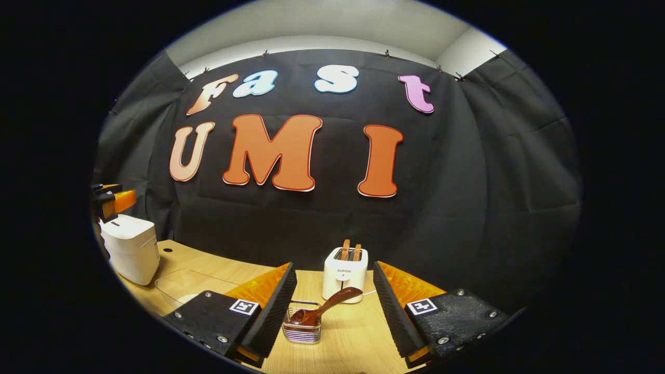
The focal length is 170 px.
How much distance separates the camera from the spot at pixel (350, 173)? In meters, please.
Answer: 0.578 meters
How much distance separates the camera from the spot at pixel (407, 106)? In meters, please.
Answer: 0.616 meters
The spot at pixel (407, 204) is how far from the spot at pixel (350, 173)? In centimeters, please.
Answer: 26.0 centimeters
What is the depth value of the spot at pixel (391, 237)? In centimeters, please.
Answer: 60.4 centimeters
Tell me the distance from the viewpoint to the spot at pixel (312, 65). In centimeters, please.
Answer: 60.0 centimeters
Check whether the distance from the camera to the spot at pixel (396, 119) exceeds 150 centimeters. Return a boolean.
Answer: false
